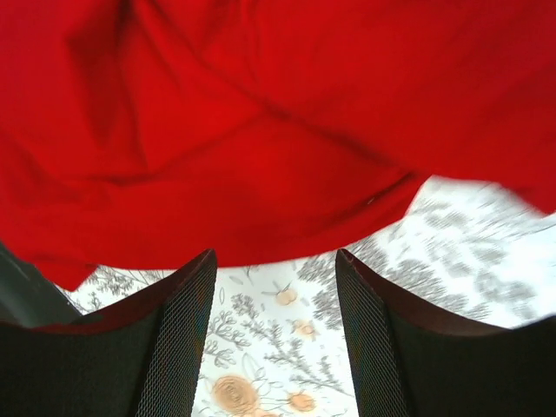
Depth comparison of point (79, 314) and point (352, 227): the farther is point (79, 314).
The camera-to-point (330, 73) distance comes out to 0.198 meters.
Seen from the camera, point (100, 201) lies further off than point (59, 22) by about 0.072 meters.
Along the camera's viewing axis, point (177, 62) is 0.213 meters out.
